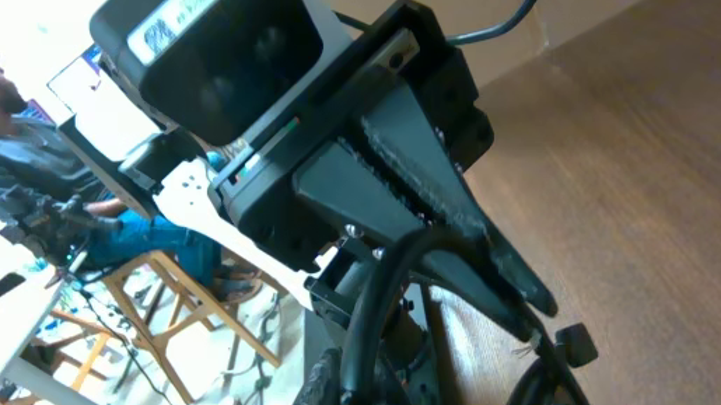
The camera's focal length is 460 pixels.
### Judge whether the spot at (83, 236) lies more than 200cm away from the camera. (yes/no)
no

### Please tell me whether the spot at (136, 49) or the spot at (304, 107) is farther from the camera.
the spot at (304, 107)

### Say whether the spot at (207, 177) sits closer to the lens than the spot at (459, 79) does. (yes/no)
no

### Depth estimate for the spot at (711, 161), please.
48.5cm

### Work out how far the spot at (136, 49) is from the spot at (207, 177).
37.2cm

